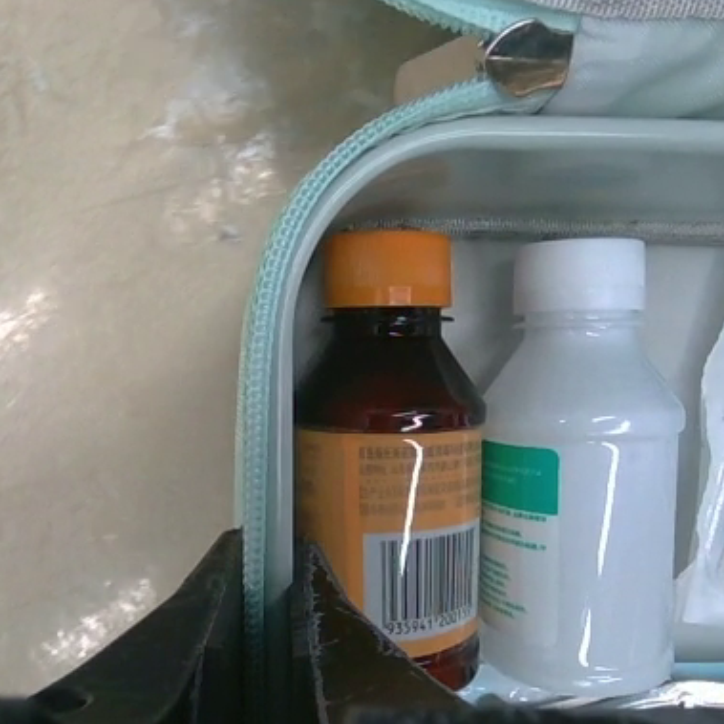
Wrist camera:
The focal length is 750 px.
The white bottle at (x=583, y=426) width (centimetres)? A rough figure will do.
4
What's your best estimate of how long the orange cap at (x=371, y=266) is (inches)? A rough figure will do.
1
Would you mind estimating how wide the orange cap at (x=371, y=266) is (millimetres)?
15
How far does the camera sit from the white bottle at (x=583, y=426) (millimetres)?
157
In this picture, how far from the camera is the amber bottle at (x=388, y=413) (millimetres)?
149
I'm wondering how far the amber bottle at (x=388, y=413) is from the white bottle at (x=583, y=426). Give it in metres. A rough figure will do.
0.04
